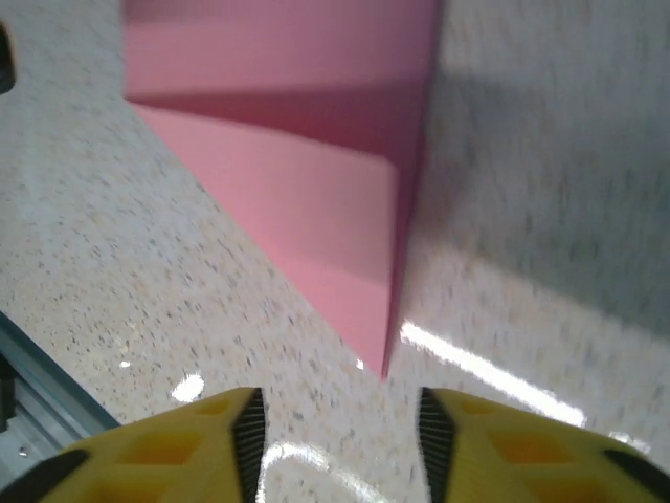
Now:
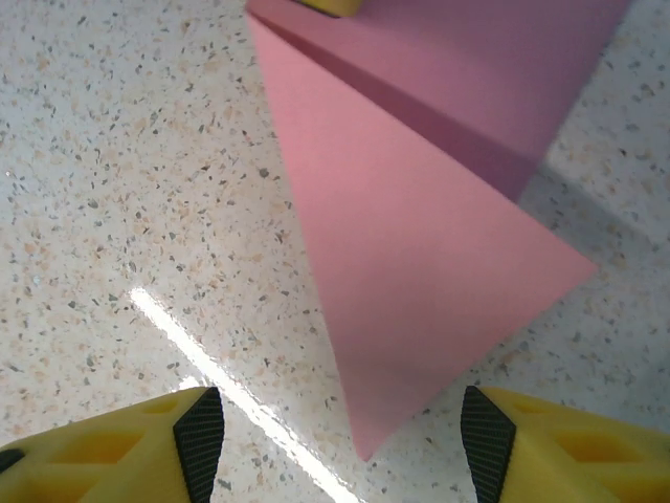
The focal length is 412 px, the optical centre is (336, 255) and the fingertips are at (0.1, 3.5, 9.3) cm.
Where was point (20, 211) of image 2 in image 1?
[120, 261]
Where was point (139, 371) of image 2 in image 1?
[221, 349]
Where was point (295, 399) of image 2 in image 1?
[320, 344]
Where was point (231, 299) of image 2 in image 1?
[252, 279]
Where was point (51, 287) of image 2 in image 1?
[154, 307]
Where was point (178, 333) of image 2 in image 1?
[231, 316]
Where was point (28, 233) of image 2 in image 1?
[129, 275]
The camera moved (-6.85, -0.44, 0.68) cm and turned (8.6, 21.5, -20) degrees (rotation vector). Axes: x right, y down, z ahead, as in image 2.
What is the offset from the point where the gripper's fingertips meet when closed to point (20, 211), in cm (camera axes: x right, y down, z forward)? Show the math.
In image 1: (120, 261)
Lens distortion: small
With the camera's turn undone = (120, 261) rotated by (-8.6, -21.5, 20) degrees = (-132, 202)
Shift in x = -132 − 20 = -152 px
Pixels from centre = -132 − 336 = -468 px
Depth = (focal length × move right − pixels from centre × move ahead) / shift = (412 × (-6.85) − (-468) × 0.68) / (-152) = (-2822.2 − (-318.24)) / (-152) = -2503.96 / (-152) = 16.5 cm
Right of the camera ≈ -12.9 cm
Down from the camera ≈ -1.8 cm
From the fingertips = (right, down, depth) − fingertips = (-12.9, -1.8, 16.5) − (0.1, 3.5, 9.3) = (-13.0, -5.3, 7.2) cm
Would closing now pinch that exact spot? no
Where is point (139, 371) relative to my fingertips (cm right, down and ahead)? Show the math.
In image 1: (221, 349)
Lens distortion: small
With the camera's turn undone = (221, 349) rotated by (-8.6, -21.5, 20) degrees = (-32, 356)
Shift in x = -32 − 139 = -171 px
Pixels from centre = -32 − 336 = -368 px
Depth = (focal length × move right − pixels from centre × move ahead) / shift = (412 × (-6.85) − (-368) × 0.68) / (-171) = (-2822.2 − (-250.24)) / (-171) = -2571.96 / (-171) = 15.0 cm
Right of the camera = (x − centre x) × depth / focal length = (139 − 336) × 15.0 / 412 = -7.2 cm
Down from the camera = (y − centre y) × depth / focal length = (371 − 255) × 15.0 / 412 = 4.2 cm
From the fingertips = (right, down, depth) − fingertips = (-7.2, 4.2, 15.0) − (0.1, 3.5, 9.3) = (-7.3, 0.7, 5.7) cm
Would closing now pinch that exact spot? no
